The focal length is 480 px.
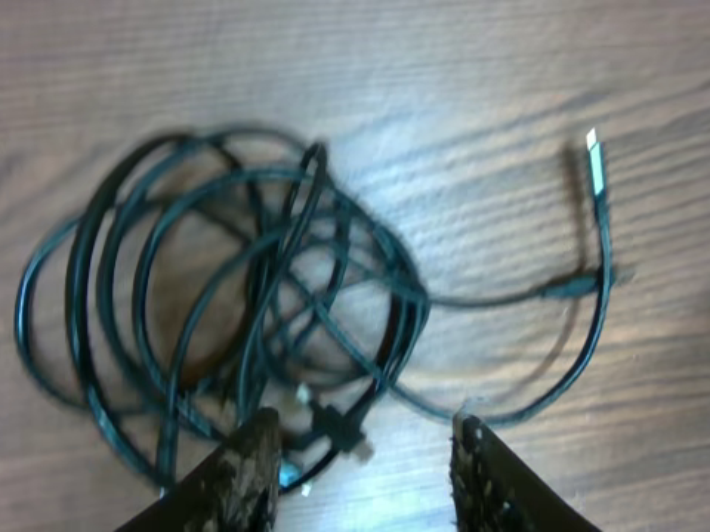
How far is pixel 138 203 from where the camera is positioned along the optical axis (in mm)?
207

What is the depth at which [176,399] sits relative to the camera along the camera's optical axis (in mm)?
212

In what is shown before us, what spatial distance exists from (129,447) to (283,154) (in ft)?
0.48

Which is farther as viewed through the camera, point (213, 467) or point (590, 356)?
point (590, 356)

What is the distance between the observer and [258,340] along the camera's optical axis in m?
0.21

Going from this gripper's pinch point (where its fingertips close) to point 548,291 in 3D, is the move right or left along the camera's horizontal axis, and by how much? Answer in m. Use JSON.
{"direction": "right", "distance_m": 0.092}

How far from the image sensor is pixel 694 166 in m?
0.24

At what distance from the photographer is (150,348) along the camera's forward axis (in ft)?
0.68

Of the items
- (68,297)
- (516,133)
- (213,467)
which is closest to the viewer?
(213,467)

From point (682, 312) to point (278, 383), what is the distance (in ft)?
0.69

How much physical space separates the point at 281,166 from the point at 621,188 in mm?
168

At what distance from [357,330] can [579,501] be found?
0.15m

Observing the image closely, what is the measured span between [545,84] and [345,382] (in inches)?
6.74

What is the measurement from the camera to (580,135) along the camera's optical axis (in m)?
0.23

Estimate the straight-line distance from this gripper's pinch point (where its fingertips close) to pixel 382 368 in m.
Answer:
0.13

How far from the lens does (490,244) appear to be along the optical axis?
0.751 feet

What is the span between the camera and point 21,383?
20.8 centimetres

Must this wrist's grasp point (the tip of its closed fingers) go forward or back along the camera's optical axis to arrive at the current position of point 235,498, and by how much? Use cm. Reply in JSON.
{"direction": "back", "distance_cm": 2.8}

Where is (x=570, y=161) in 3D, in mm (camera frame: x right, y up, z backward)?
(106, 51, -231)

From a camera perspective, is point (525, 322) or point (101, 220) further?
point (525, 322)

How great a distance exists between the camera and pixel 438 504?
0.23 metres

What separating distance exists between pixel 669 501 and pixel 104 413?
0.941 ft

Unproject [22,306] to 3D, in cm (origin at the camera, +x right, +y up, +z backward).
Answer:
(-13.9, -1.7, -20.5)

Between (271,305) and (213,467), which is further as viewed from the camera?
(271,305)

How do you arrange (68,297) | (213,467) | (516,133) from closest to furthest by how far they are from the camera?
(213,467) → (68,297) → (516,133)

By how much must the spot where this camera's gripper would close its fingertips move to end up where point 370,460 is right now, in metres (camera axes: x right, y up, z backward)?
(0.005, -0.059, -0.133)

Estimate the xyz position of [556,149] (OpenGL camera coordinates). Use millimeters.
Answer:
(99, 57, -230)
